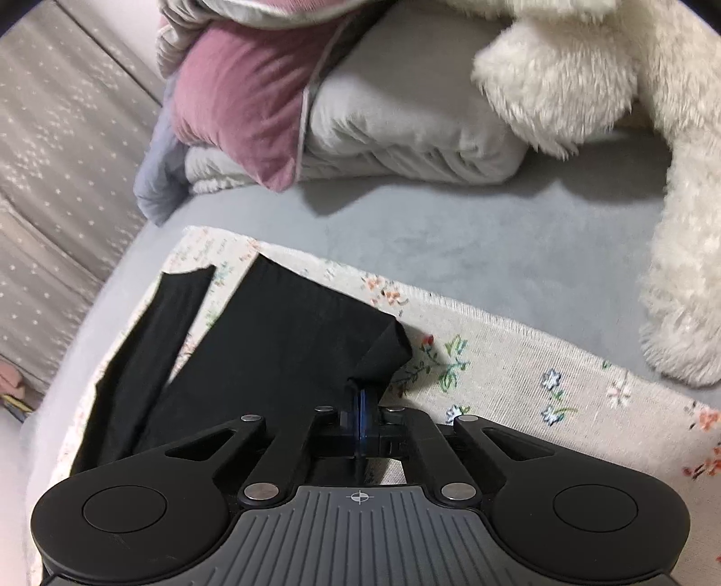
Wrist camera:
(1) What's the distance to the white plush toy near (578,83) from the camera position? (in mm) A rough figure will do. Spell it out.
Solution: ninety-four millimetres
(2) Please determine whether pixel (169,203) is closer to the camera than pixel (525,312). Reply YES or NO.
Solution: NO
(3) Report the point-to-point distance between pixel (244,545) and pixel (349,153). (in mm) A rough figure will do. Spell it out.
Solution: two hundred forty-five millimetres
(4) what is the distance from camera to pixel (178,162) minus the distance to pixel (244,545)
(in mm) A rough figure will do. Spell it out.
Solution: five hundred ninety-seven millimetres
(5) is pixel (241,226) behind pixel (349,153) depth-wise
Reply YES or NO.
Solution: YES
